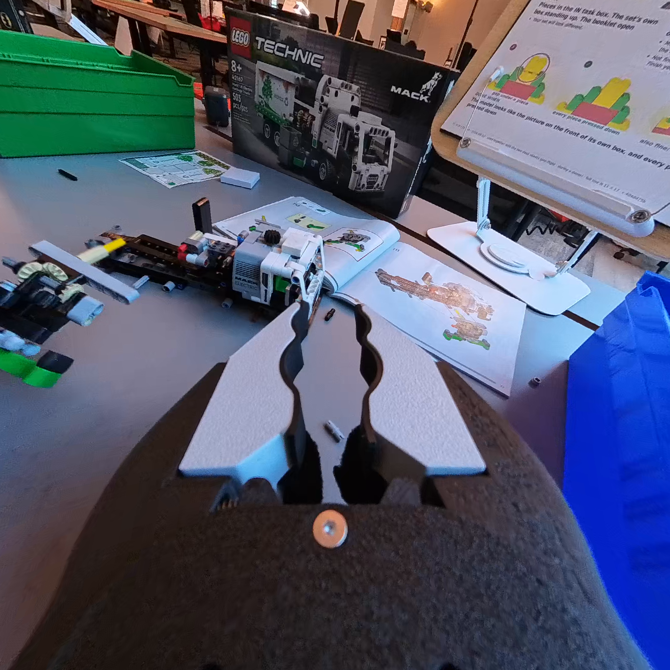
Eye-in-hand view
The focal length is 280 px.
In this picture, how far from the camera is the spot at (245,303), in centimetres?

The camera is 27.0 centimetres from the spot at (245,303).

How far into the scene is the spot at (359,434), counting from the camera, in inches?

Maybe 7.8 inches.

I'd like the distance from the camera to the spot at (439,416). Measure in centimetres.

Depth: 7.5 centimetres.

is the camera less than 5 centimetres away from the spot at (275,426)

no

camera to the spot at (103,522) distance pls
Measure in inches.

Looks like 2.1 inches.

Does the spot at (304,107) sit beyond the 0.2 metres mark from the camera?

yes

